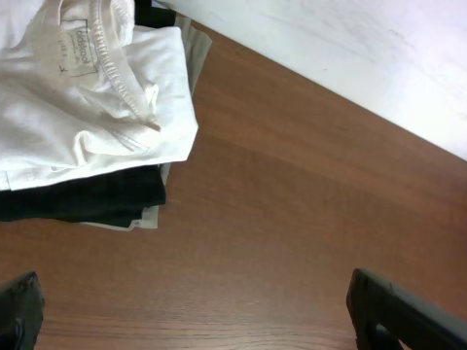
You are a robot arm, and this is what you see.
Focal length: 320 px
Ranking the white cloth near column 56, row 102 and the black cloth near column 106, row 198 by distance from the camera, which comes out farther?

The black cloth.

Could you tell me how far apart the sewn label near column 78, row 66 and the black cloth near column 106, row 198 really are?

Around 4.9 in.

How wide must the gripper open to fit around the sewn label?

Around 1.0 in.

